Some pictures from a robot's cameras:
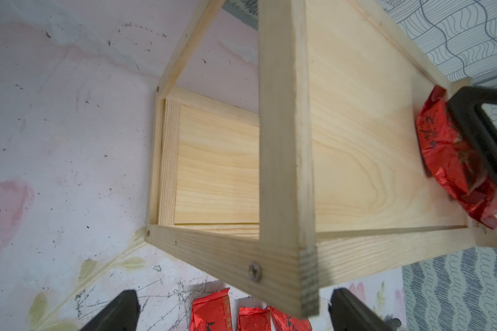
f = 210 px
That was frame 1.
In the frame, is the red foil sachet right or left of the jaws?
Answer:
right
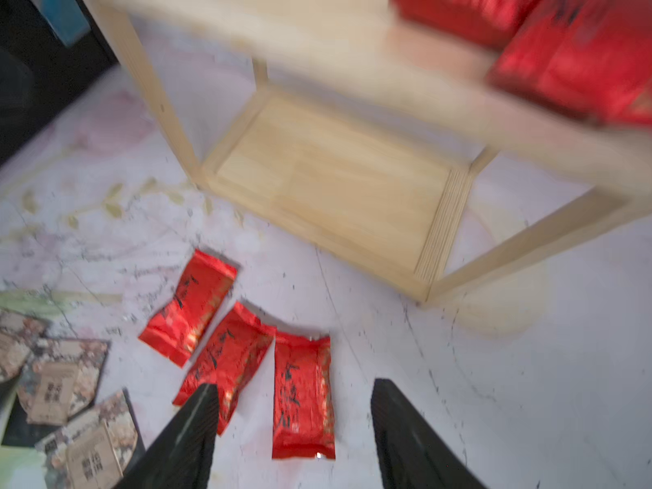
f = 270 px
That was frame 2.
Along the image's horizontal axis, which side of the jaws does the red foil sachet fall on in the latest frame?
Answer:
left
